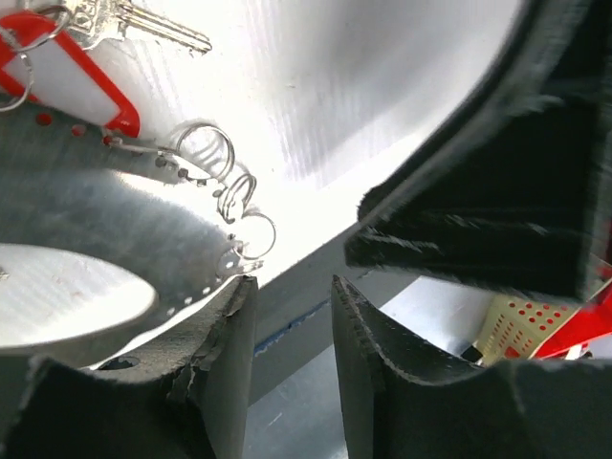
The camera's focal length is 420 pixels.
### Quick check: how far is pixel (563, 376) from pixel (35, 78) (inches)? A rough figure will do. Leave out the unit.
5

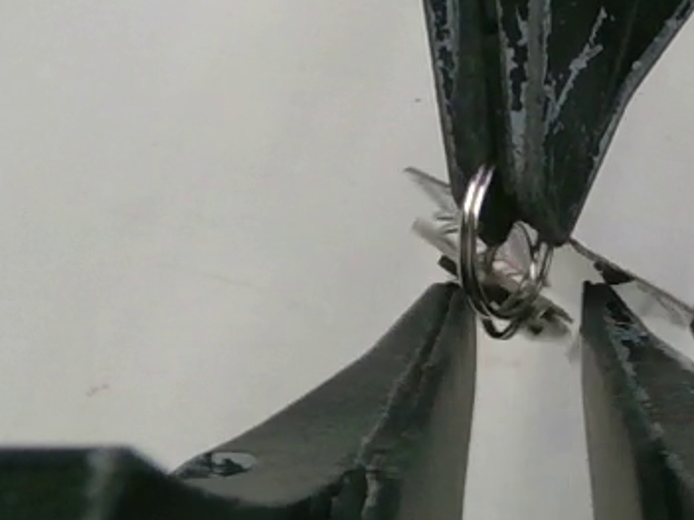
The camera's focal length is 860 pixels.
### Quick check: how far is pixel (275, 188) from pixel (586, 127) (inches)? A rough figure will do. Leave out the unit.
17

